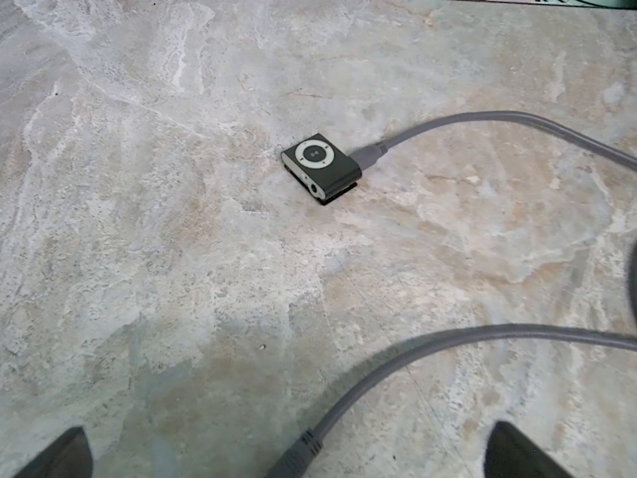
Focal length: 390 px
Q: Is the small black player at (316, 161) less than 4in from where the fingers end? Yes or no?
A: no
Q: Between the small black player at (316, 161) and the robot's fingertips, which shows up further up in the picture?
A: the small black player at (316, 161)
